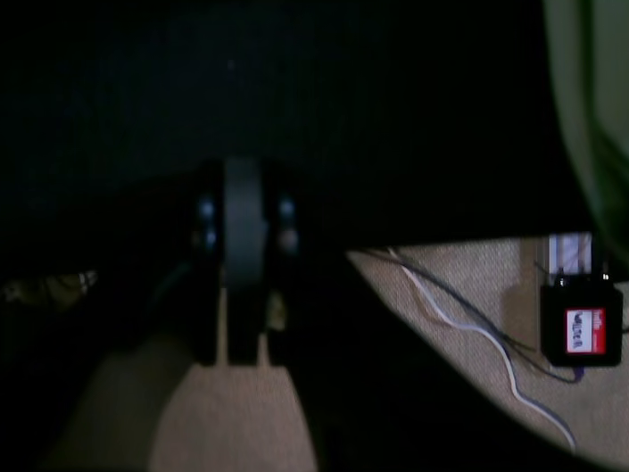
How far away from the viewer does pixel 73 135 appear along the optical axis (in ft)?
0.403

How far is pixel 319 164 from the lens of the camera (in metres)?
0.123

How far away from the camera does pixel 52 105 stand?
0.120 metres

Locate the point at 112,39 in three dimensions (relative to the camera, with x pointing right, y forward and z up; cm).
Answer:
(-5.1, 11.4, 5.0)

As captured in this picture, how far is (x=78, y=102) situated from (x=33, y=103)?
0.013 m

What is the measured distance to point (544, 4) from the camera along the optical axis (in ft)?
0.351

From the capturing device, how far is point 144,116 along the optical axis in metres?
0.121

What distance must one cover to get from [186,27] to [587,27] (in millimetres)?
87

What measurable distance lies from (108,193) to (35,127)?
2.7 centimetres

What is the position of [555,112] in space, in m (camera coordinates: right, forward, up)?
(0.052, 0.115, 0.027)

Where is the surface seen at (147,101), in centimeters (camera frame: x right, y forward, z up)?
(-4.3, 11.9, 3.5)

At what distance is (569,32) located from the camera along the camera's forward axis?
10.8cm

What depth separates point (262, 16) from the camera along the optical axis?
11.1 centimetres

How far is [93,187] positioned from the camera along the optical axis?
0.418 ft

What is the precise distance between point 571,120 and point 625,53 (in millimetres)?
16

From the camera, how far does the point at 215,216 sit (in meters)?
0.093

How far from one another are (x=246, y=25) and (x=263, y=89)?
15mm

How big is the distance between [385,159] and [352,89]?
0.019 metres
